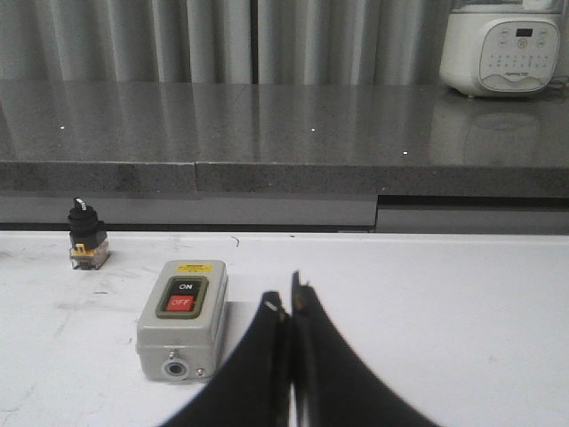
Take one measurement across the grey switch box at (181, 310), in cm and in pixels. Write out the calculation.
Real size ≈ 10.4 cm
Edges: (175, 382), (186, 261)
Size in the image = √((186 - 175)² + (382 - 261)²) = 121 px
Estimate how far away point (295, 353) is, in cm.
9.5
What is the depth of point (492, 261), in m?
0.497
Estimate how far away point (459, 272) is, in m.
0.477
